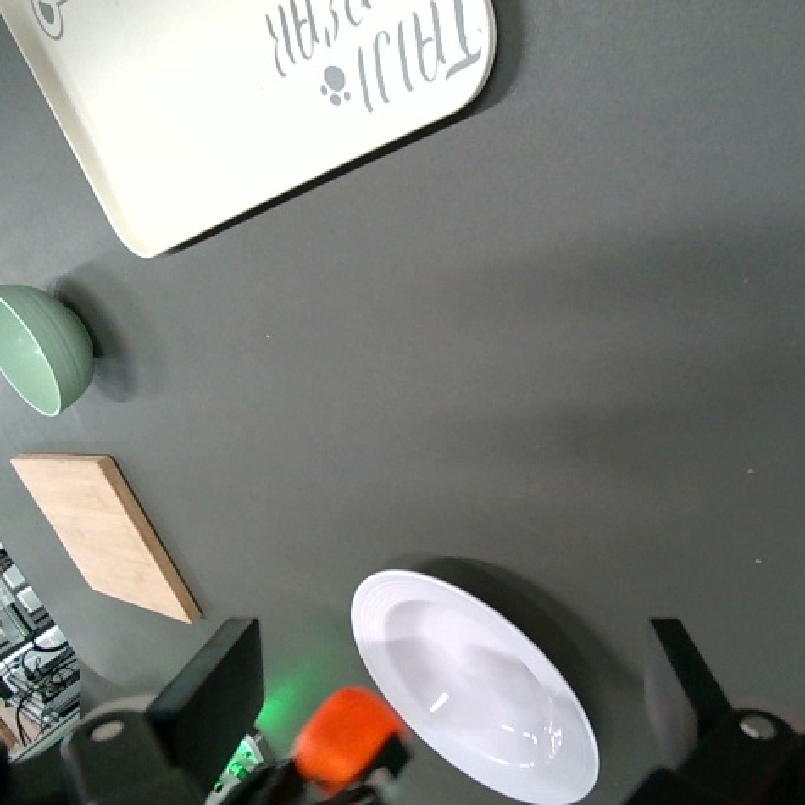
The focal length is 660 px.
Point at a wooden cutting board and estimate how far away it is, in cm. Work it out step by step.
Location: (82, 492)
Opposite edges: (58, 454), (156, 611)
Size in the image = sqrt((156 - 58)^2 + (611 - 454)^2) = 185 px
True size ≈ 25.2 cm
Depth = focal length * true size / size in the image = 660 * 25.2 / 185 = 89.9 cm
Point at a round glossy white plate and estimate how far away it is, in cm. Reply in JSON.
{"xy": [473, 687], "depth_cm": 52.6}
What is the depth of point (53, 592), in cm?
132.4
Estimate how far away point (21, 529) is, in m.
1.22
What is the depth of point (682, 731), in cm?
11.9
